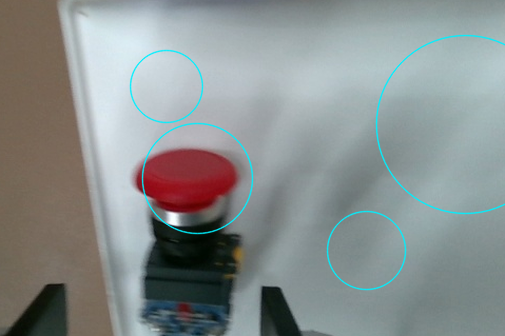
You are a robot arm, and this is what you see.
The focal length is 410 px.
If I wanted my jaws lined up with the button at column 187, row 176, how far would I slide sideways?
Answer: Right: 8 millimeters.
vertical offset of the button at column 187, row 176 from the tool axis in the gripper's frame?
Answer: Up: 51 millimeters.
